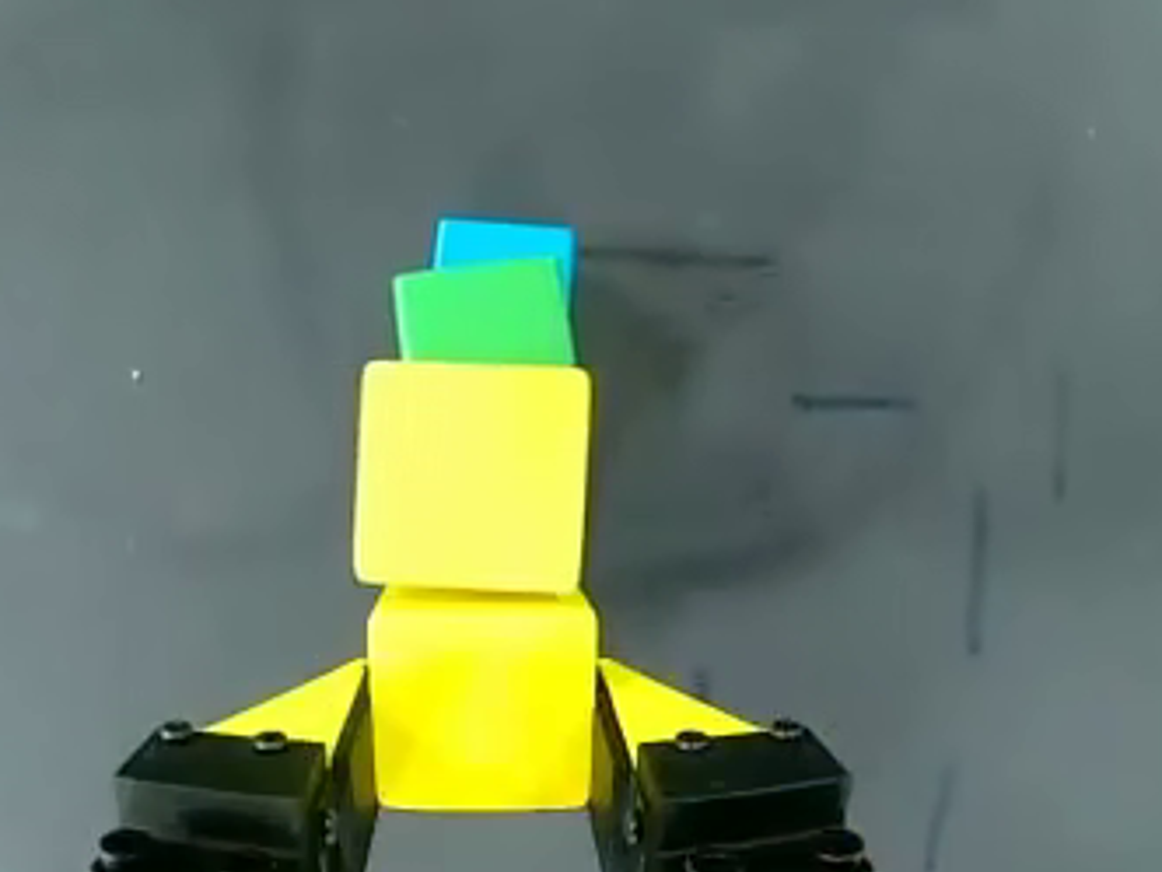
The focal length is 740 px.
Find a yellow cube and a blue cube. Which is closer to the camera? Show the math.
Yellow cube: pixel (474, 446), depth ≈ 9.6 cm
Blue cube: pixel (467, 236), depth ≈ 16.0 cm
Depths: 9.6 < 16.0
Answer: yellow cube
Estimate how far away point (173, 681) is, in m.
0.184
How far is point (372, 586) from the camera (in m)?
0.183
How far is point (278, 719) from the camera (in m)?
0.086
